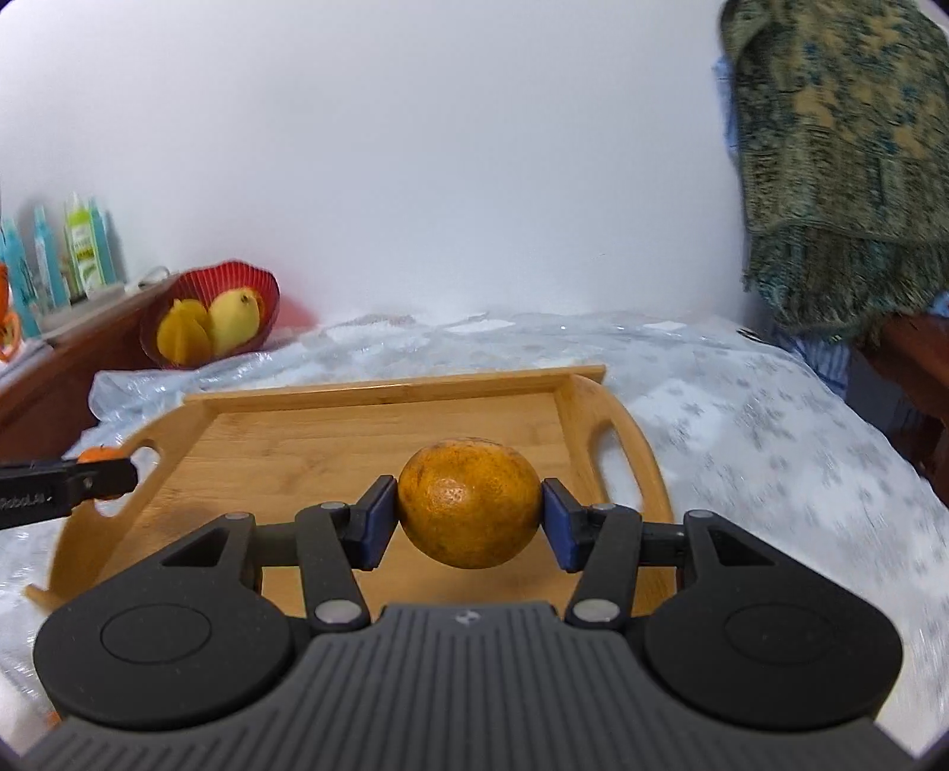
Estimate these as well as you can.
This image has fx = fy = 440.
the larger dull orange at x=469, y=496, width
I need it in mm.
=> 43 mm.
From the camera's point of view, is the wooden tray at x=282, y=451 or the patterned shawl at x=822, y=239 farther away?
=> The patterned shawl.
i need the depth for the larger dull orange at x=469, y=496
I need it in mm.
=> 122 mm.
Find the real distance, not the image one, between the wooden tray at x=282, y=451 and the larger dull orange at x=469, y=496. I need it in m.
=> 0.229 m.
